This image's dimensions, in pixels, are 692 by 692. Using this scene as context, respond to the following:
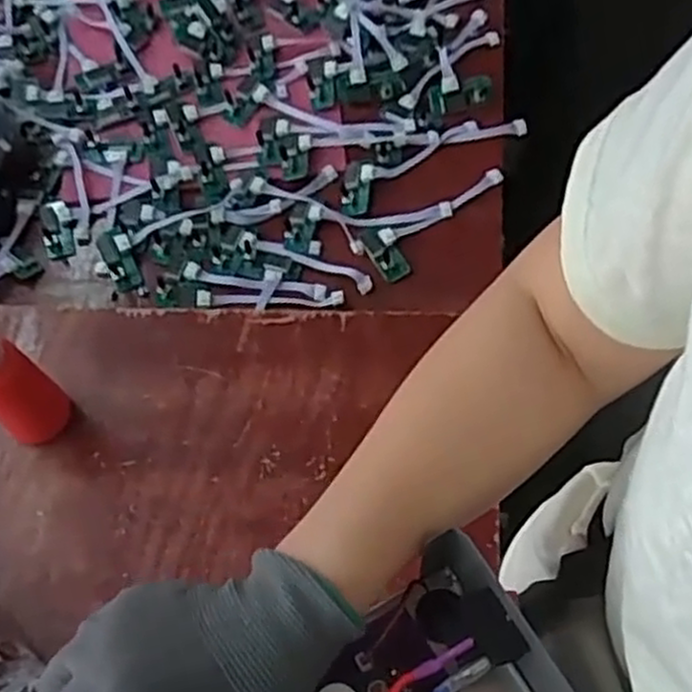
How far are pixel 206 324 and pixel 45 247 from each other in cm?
25.0

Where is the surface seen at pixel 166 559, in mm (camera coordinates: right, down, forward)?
(-125, 153, 505)

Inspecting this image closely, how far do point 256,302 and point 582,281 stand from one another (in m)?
0.44

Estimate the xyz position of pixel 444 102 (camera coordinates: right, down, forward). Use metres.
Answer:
(0.098, -0.219, 0.817)

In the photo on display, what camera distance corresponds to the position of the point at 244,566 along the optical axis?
497 millimetres

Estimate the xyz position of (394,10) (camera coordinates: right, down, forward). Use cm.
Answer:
(5.1, -32.1, 88.1)

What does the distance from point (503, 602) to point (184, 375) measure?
1.136ft

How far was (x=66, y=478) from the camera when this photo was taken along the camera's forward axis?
54.3cm

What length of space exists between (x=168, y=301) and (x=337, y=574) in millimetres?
468

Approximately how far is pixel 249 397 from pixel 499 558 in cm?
21.9

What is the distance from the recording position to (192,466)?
54.1 cm

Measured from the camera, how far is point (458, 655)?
0.29 metres

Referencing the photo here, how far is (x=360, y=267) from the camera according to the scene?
0.73 m

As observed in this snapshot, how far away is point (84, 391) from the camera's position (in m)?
0.58

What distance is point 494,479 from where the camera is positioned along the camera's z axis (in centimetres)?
33.1

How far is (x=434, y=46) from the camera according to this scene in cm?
85.4

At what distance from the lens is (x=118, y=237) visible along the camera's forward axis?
0.74m
